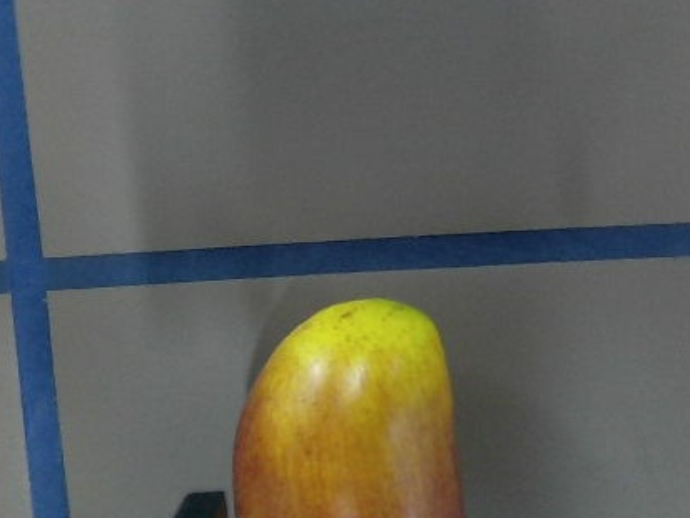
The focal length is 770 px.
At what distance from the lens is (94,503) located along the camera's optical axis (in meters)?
0.24

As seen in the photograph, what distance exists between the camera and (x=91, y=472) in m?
0.24

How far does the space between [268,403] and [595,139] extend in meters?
0.12

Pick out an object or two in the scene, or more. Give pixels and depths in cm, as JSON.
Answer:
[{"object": "mango", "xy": [355, 497], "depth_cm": 17.6}]

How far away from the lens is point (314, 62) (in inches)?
8.78

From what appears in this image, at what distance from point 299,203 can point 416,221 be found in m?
0.04

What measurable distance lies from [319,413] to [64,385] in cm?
9.5

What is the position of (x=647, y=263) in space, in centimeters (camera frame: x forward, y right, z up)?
(22.6, 9.0, -0.1)

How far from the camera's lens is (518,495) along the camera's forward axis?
234mm

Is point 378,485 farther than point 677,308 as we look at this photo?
No

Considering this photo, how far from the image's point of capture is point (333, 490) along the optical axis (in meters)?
0.18

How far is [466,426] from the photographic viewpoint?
0.760 ft

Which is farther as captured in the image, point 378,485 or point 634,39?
point 634,39

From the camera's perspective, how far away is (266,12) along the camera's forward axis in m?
0.22

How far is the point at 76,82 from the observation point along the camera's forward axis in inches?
8.84

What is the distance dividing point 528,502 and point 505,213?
0.09m

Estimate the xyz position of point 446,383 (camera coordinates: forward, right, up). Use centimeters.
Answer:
(19.6, 2.6, -3.2)
